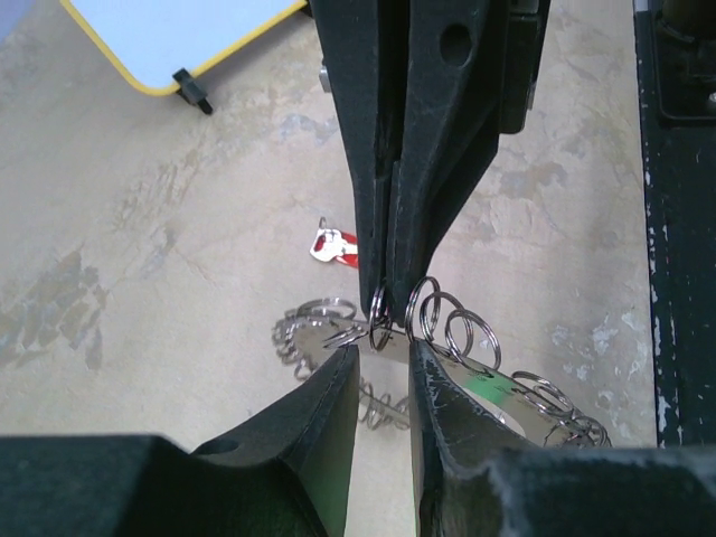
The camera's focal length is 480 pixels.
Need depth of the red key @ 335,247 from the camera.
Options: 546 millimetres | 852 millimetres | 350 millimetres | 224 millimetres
350 millimetres
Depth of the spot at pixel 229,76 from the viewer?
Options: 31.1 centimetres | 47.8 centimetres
47.8 centimetres
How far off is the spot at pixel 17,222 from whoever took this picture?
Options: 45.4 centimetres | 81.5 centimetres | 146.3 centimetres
45.4 centimetres
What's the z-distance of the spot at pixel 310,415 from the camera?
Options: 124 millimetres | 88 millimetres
88 millimetres
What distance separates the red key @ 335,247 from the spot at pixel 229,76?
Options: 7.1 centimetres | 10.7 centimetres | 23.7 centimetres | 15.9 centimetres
23.7 centimetres
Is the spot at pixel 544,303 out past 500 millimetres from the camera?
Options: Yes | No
No
